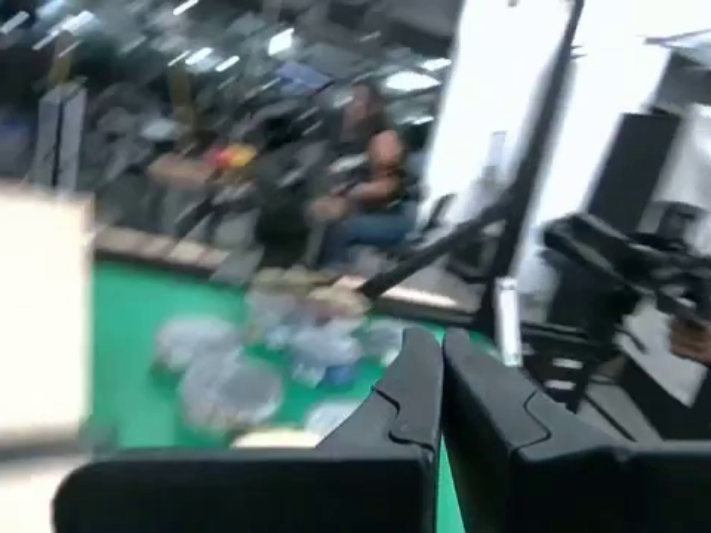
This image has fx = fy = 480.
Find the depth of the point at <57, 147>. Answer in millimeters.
The point at <57, 147> sits about 2579mm away.

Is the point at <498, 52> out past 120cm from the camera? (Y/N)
Y

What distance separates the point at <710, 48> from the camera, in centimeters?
212.4cm.

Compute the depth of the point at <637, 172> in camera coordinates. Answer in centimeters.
Around 169.2cm.

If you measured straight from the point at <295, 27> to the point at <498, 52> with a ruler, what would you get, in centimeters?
Straight line: 111.1cm.

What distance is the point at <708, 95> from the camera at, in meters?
Maybe 2.144m.

